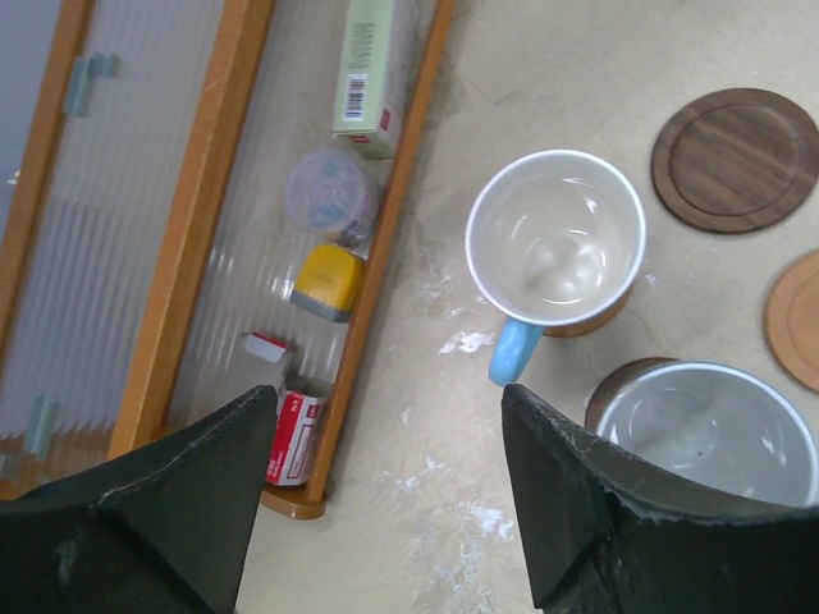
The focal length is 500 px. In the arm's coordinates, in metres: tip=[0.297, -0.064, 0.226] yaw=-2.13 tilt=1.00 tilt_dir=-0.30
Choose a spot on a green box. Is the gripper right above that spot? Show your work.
Green box: at (369, 70)
Spot straight below the gripper: (516, 381)
Offset right in the picture ≈ -0.081 m
Offset up in the picture ≈ 0.207 m
Picture right, in the arm's axes = (cos(yaw), sin(yaw)) = (cos(-2.13), sin(-2.13)) = (-0.531, -0.848)
Picture up, in the arm's axes = (-sin(yaw), cos(yaw)) = (0.848, -0.531)
Move = offset right × picture right + offset up × picture up = -0.081 × (-0.531, -0.848) + 0.207 × (0.848, -0.531) = (0.219, -0.041) m
Goal = tip + move = (0.297, -0.064) + (0.219, -0.041) = (0.516, -0.105) m
Distance to move = √(0.219² + (-0.041)²) = 0.223 m
Lined up (within 0.02 m)? 0.223 ≥ 0.02, so no
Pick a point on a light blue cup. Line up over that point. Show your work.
Light blue cup: at (553, 237)
Spot straight below the gripper: (516, 381)
Offset right in the picture ≈ 0.029 m
Offset up in the picture ≈ 0.094 m
Picture right, in the arm's axes = (cos(yaw), sin(yaw)) = (cos(-2.13), sin(-2.13)) = (-0.531, -0.848)
Picture up, in the arm's axes = (-sin(yaw), cos(yaw)) = (0.848, -0.531)
Move = offset right × picture right + offset up × picture up = 0.029 × (-0.531, -0.848) + 0.094 × (0.848, -0.531) = (0.064, -0.075) m
Goal = tip + move = (0.297, -0.064) + (0.064, -0.075) = (0.361, -0.139) m
Distance to move = √(0.064² + (-0.075)²) = 0.099 m
Lined up already (within 0.02 m)? 0.099 ≥ 0.02, so no
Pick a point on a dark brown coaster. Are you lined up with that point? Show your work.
Dark brown coaster: at (733, 160)
Spot straight below the gripper: (516, 381)
Offset right in the picture ≈ 0.136 m
Offset up in the picture ≈ 0.133 m
Picture right, in the arm's axes = (cos(yaw), sin(yaw)) = (cos(-2.13), sin(-2.13)) = (-0.531, -0.848)
Picture up, in the arm's axes = (-sin(yaw), cos(yaw)) = (0.848, -0.531)
Move = offset right × picture right + offset up × picture up = 0.136 × (-0.531, -0.848) + 0.133 × (0.848, -0.531) = (0.041, -0.186) m
Goal = tip + move = (0.297, -0.064) + (0.041, -0.186) = (0.338, -0.250) m
Distance to move = √(0.041² + (-0.186)²) = 0.190 m
Lined up (within 0.02 m)? 0.190 ≥ 0.02, so no
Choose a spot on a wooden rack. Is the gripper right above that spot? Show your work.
Wooden rack: at (192, 218)
Spot straight below the gripper: (516, 381)
Offset right in the picture ≈ -0.128 m
Offset up in the picture ≈ 0.082 m
Picture right, in the arm's axes = (cos(yaw), sin(yaw)) = (cos(-2.13), sin(-2.13)) = (-0.531, -0.848)
Picture up, in the arm's axes = (-sin(yaw), cos(yaw)) = (0.848, -0.531)
Move = offset right × picture right + offset up × picture up = -0.128 × (-0.531, -0.848) + 0.082 × (0.848, -0.531) = (0.138, 0.065) m
Goal = tip + move = (0.297, -0.064) + (0.138, 0.065) = (0.435, 0.001) m
Distance to move = √(0.138² + 0.065²) = 0.153 m
Lined up (within 0.02 m)? 0.153 ≥ 0.02, so no
